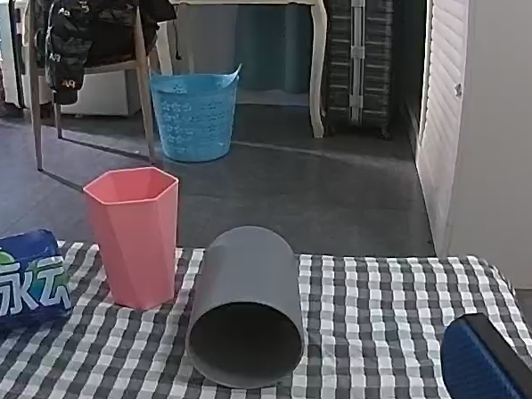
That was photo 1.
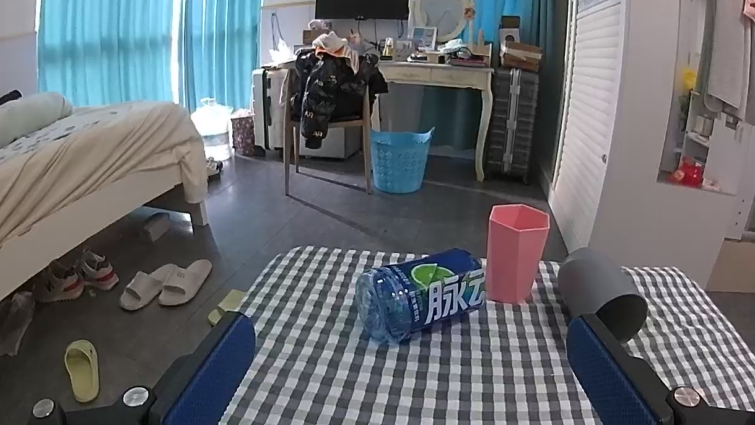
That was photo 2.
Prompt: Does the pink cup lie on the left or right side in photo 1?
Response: Left

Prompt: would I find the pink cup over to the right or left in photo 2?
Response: Right

